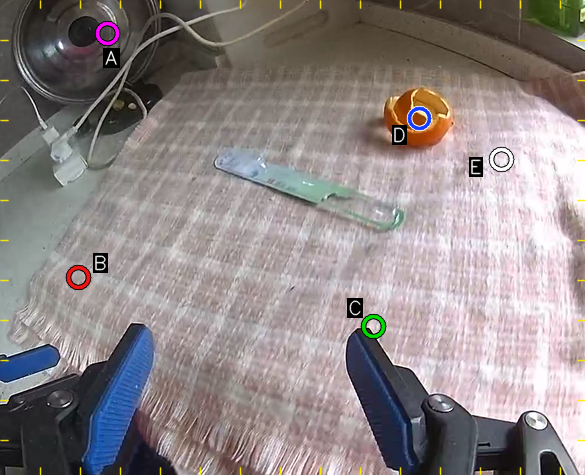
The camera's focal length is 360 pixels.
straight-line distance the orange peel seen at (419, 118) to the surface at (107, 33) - 24.0 inches
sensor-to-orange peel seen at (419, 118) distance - 13.6 inches
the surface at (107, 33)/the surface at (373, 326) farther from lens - the surface at (107, 33)
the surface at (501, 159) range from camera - 12.4 inches
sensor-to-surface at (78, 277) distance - 14.2 inches
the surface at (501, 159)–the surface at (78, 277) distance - 19.0 inches
